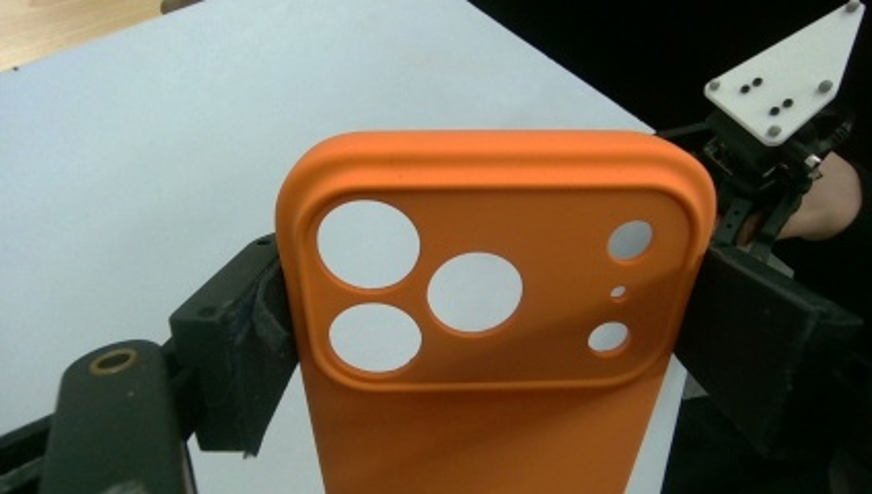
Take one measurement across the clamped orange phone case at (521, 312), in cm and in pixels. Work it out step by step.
Physical size ≈ 6.5 cm
Opposite edges: (293, 312), (681, 312)
Size in pixels = 681 - 293 = 388 px
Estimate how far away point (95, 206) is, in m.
0.262
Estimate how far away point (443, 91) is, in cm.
42.1
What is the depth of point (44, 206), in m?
0.253
